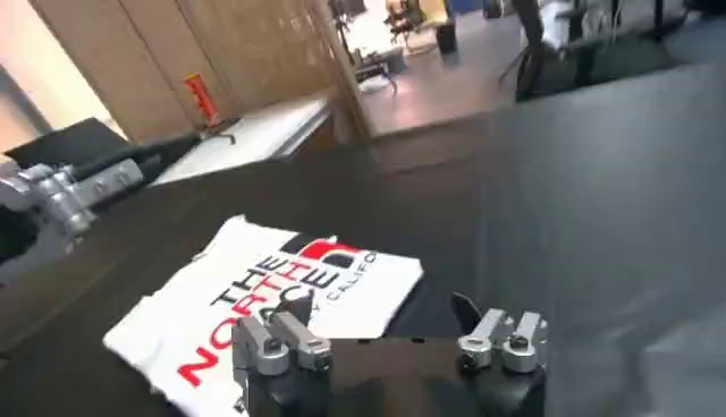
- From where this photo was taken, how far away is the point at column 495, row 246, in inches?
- 13.5 inches
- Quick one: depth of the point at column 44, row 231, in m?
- 0.167 meters
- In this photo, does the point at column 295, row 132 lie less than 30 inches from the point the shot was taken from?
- no
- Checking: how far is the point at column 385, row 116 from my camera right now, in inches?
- 144.0 inches
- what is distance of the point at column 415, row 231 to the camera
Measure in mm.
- 407 millimeters
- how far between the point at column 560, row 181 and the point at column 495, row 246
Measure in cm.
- 11.8 centimeters
